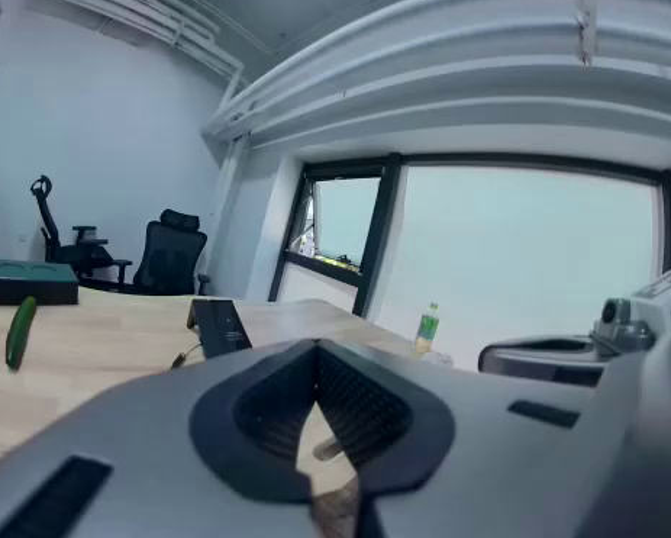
Looking through the camera, the spot at column 474, row 235 is about 1.10 m away.
From the viewpoint of this photo, the spot at column 494, row 295 is 1.03 m away.
distance from the spot at column 494, row 295 to the spot at column 419, row 200 is roughly 0.69 m
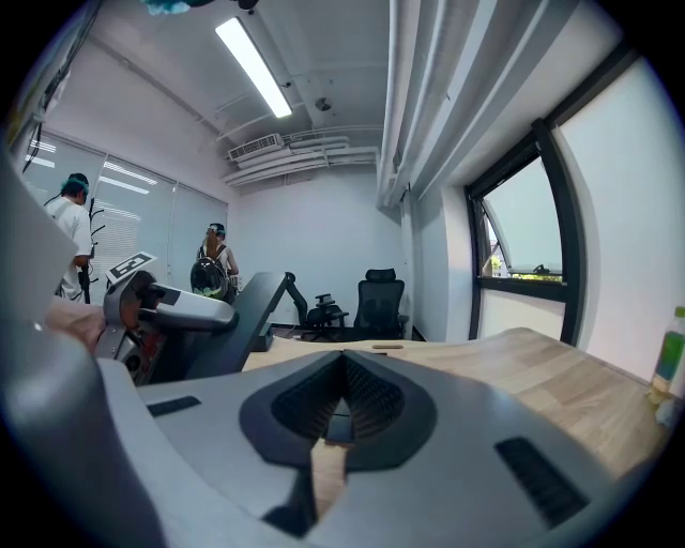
Looking through the camera, the spot at column 275, row 340 is about 0.63 m away.
From the viewpoint of this photo, the spot at column 427, row 345 is 0.53 m away.
distance from the spot at column 484, row 267 to the spot at column 305, row 209 is roughly 2.47 m
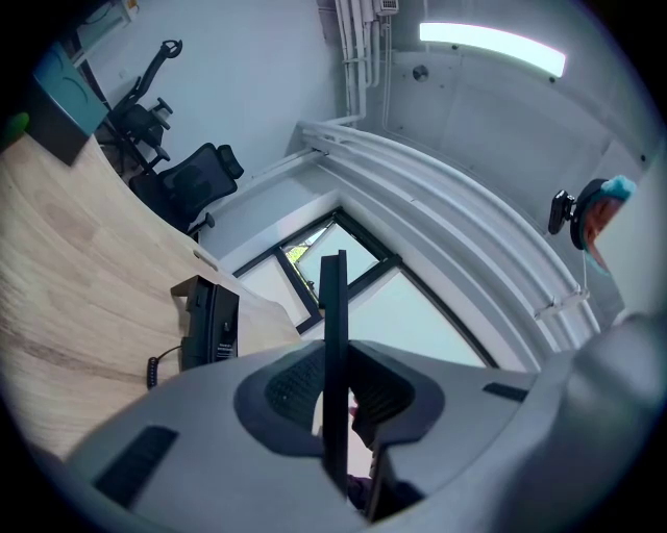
Looking through the camera, the spot at column 261, row 175 is about 1.56 m away.
From the viewpoint of this photo, the spot at column 316, row 174 is 1.78 m away.
distance from the spot at column 367, row 233 to the spot at column 419, row 285 is roughly 0.70 m
